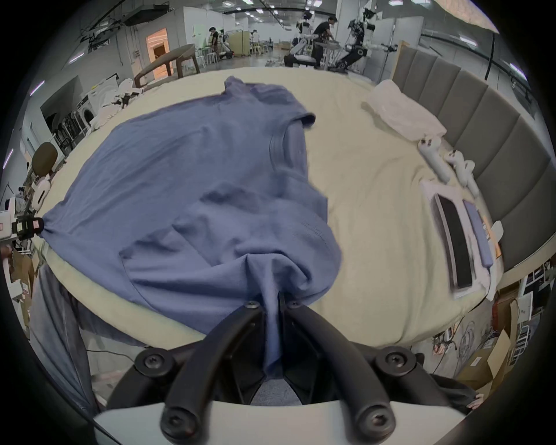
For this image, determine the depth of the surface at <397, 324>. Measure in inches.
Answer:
roughly 5.1 in
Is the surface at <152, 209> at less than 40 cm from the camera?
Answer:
yes
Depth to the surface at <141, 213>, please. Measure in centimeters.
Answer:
roughly 16.6 cm
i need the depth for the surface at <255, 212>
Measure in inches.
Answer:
roughly 6.6 in
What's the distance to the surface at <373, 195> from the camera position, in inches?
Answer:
roughly 7.9 in
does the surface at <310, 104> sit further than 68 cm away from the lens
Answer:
no
